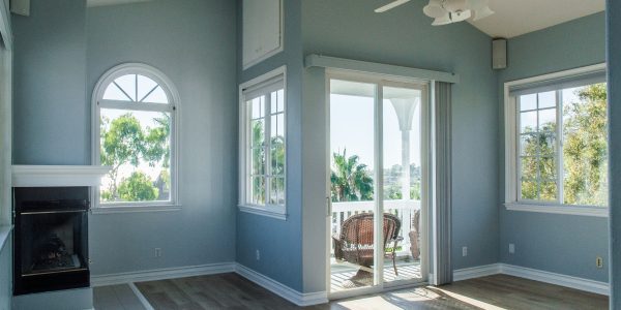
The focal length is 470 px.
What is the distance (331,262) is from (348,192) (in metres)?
0.73

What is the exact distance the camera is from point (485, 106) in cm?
573

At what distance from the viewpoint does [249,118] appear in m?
5.68

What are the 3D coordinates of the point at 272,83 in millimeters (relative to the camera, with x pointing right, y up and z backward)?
(-402, 766, -5008)

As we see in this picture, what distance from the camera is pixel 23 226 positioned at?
150 inches

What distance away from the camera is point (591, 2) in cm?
466

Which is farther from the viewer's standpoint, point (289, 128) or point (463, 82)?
point (463, 82)

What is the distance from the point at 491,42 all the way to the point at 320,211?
3140 mm

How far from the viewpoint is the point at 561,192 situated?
516 centimetres

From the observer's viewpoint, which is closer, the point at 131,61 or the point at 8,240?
the point at 8,240

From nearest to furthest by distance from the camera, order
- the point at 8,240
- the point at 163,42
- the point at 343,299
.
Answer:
the point at 8,240, the point at 343,299, the point at 163,42

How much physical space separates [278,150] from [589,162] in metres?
3.26

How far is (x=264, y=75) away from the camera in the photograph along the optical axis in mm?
5094

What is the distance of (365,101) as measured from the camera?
4.89 metres

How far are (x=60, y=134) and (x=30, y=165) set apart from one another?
16.4 inches

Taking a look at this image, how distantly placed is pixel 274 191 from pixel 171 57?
202 cm

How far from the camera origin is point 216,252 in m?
5.71

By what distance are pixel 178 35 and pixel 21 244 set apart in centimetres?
285

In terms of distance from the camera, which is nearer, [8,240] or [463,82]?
[8,240]

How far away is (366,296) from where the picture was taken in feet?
15.5

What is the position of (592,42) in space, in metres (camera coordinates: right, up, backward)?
(2.90, 1.15, -4.83)

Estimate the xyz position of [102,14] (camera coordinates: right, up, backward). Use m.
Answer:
(-2.25, 1.52, -5.10)

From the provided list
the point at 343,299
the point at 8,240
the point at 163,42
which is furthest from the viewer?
the point at 163,42
